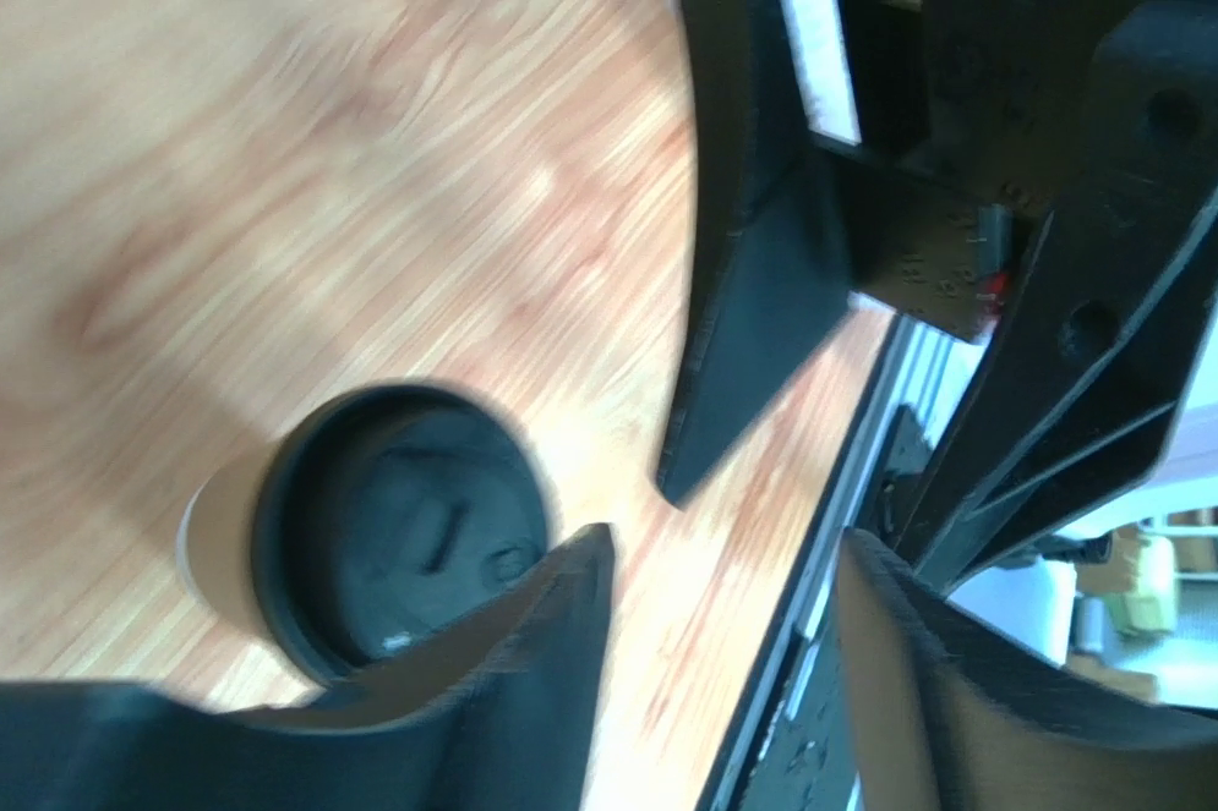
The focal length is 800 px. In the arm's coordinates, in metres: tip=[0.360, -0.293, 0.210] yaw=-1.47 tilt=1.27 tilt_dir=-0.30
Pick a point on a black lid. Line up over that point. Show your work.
Black lid: pixel (399, 536)
Where the gripper would land: (441, 561)
Gap right in the image ≈ -0.013 m
Gap up in the image ≈ 0.006 m
Image right, in the arm's axes = (cos(yaw), sin(yaw)) = (cos(-1.47), sin(-1.47)) = (0.101, -0.995)
Image up, in the arm's axes = (-sin(yaw), cos(yaw)) = (0.995, 0.101)
Move = gap right * image right + gap up * image up = -0.013 * (0.101, -0.995) + 0.006 * (0.995, 0.101) = (0.005, 0.014) m
Goal = tip + move = (0.360, -0.293) + (0.005, 0.014) = (0.365, -0.279) m
Distance to move = sqrt(0.005^2 + 0.014^2) = 0.015 m
Lined up to begin with (within 0.02 m)? 0.015 < 0.02, so yes
